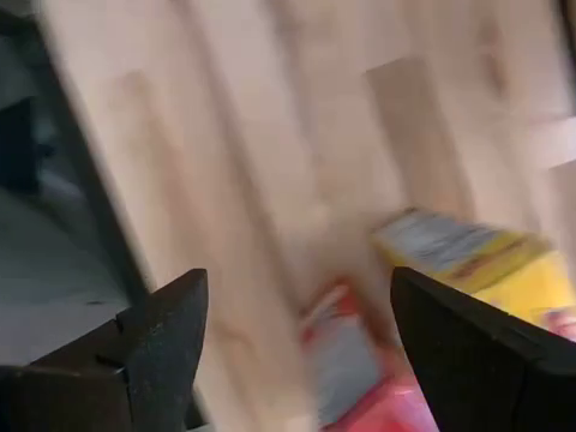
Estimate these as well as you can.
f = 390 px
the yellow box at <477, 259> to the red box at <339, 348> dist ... 7.9 cm
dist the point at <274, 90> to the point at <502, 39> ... 14.9 cm
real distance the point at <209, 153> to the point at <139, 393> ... 20.6 cm
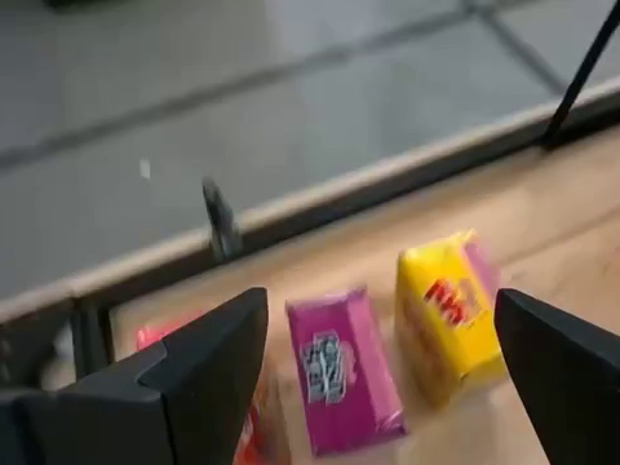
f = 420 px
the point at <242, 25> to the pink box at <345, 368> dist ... 206.1 cm
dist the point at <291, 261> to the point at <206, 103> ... 149.6 cm
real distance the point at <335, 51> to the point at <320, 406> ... 181.0 cm
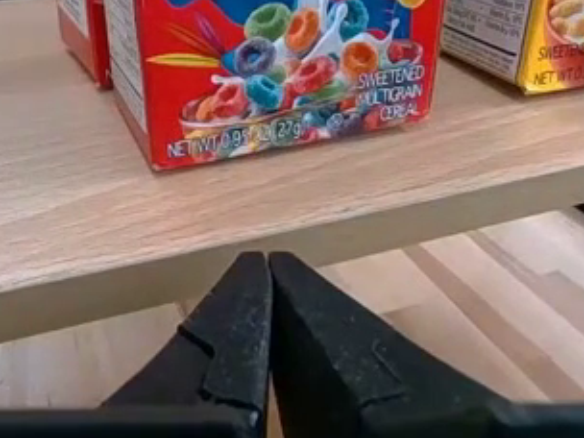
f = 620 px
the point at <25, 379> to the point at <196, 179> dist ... 17.9 cm
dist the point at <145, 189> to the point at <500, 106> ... 10.3 cm
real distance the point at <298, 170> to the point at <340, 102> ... 2.0 cm
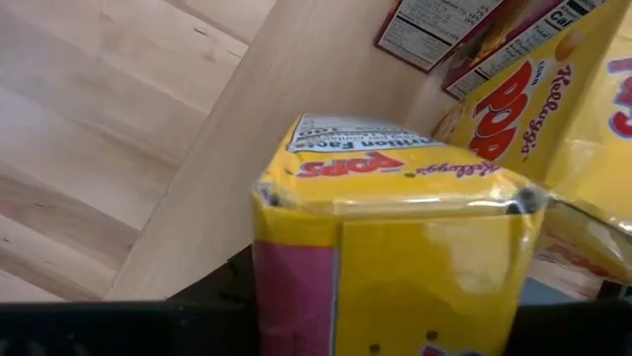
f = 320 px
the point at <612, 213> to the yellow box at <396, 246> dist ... 5.4 cm
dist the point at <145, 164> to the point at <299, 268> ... 32.1 cm
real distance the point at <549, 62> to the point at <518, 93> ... 1.2 cm
